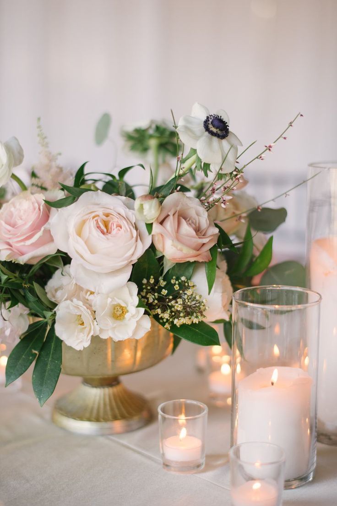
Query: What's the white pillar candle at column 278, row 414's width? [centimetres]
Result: 7.1
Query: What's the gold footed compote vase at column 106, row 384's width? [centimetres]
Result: 15.2
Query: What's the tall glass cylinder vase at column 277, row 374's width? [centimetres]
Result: 7.9
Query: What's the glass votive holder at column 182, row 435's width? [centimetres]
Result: 4.6
